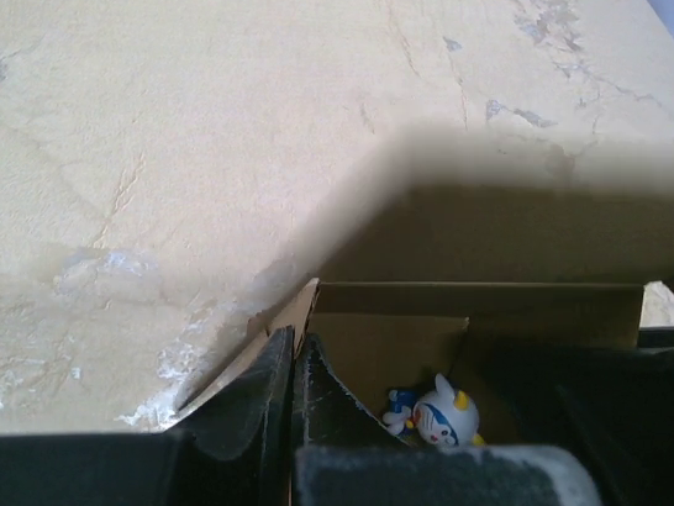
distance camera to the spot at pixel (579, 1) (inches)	21.0
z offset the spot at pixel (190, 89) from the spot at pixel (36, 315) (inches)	3.4
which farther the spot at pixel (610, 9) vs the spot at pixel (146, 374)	spot at pixel (610, 9)
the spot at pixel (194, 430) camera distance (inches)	3.0
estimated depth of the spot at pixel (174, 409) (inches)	8.4
